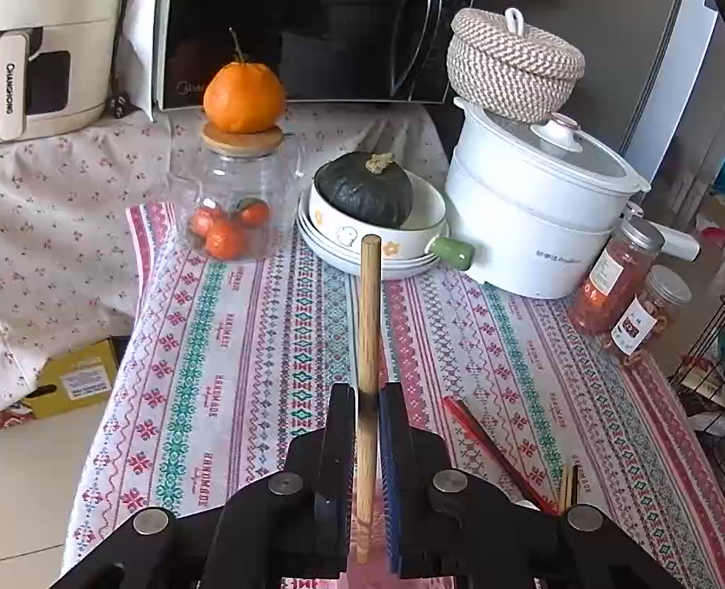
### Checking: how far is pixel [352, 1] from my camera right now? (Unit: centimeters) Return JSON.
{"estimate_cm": 47.8}

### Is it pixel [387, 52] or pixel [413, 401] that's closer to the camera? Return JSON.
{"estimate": "pixel [413, 401]"}

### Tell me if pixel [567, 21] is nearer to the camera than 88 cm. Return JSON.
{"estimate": true}

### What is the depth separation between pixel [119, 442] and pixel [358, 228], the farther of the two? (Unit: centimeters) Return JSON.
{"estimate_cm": 15.1}

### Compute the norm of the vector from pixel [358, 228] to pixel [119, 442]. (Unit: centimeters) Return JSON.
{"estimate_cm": 29.0}

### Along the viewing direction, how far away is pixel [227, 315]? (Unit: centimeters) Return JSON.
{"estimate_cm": 39.3}

